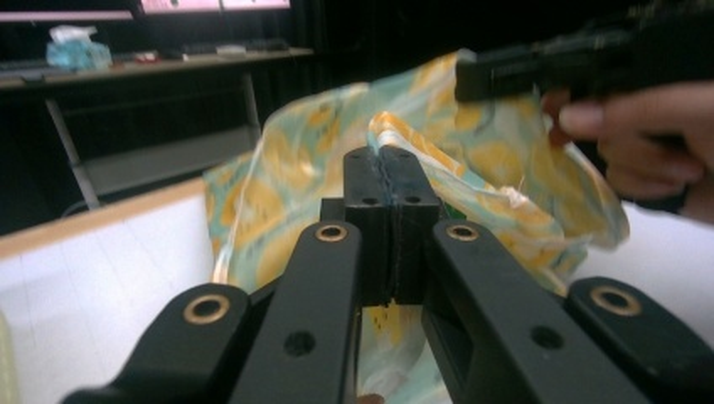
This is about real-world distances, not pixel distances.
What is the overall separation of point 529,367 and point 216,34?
5.593 ft

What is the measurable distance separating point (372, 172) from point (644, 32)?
0.521 feet

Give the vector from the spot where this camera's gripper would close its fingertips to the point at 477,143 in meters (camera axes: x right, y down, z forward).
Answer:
(0.064, -0.029, 0.101)

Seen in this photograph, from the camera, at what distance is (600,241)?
233 mm

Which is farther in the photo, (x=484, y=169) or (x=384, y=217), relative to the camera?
(x=484, y=169)

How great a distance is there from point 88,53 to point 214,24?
514mm

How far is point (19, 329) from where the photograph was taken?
0.867 feet

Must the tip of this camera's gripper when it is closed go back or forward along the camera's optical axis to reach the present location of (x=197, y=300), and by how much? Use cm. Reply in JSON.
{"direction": "back", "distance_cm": 4.6}

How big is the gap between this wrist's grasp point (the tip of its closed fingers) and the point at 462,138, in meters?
0.119

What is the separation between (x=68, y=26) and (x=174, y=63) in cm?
44.0

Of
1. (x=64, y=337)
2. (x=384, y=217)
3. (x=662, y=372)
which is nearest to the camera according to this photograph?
(x=662, y=372)

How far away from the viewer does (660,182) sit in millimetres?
206

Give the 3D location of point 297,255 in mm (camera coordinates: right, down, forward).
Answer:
(-12, 10, 71)

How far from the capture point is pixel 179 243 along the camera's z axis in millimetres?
359

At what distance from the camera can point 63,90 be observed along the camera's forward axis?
0.867m

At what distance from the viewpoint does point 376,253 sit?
90 millimetres

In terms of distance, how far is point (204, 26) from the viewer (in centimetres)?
144.9

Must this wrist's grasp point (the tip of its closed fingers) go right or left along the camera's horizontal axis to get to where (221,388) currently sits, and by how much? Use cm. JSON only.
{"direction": "left", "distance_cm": 2.4}

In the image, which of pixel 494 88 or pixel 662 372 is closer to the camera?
pixel 662 372

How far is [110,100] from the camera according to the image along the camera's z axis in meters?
1.398

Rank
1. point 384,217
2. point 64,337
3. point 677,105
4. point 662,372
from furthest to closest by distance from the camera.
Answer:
point 64,337
point 677,105
point 384,217
point 662,372

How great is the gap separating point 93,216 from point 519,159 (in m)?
0.454

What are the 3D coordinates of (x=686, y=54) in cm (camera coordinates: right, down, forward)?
(15.2, -6.8, 16.8)

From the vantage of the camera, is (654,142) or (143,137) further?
(143,137)

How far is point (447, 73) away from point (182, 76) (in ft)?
3.446

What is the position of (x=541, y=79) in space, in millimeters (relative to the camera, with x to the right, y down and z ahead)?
(97, -65, 192)

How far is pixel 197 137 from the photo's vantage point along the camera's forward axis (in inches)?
65.93
